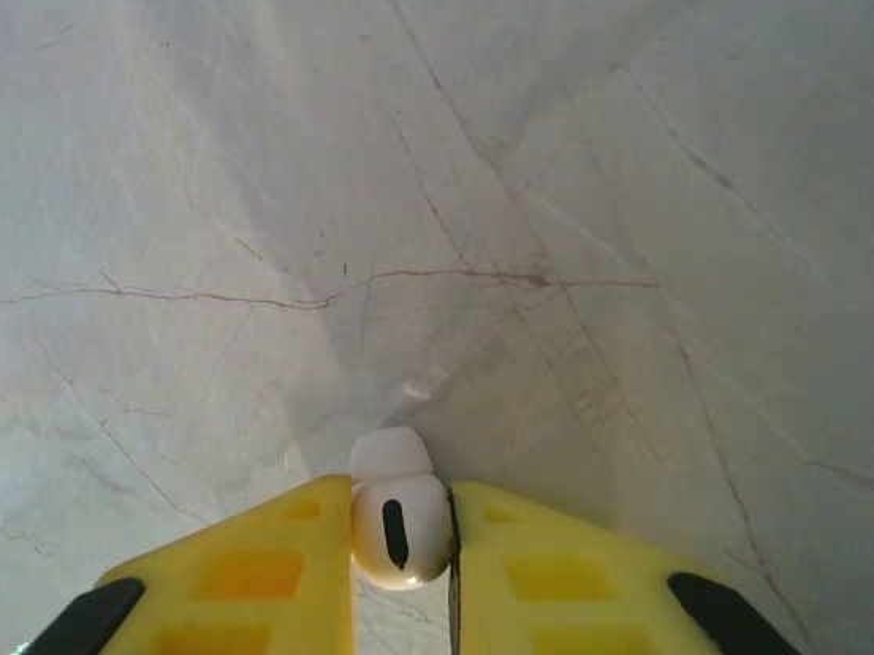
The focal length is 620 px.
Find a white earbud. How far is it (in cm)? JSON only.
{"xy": [399, 529], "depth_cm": 8.2}
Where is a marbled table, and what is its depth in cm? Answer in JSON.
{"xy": [371, 133], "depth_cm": 8.8}
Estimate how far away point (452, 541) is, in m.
0.082
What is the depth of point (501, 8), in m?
0.074
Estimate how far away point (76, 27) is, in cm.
12.3
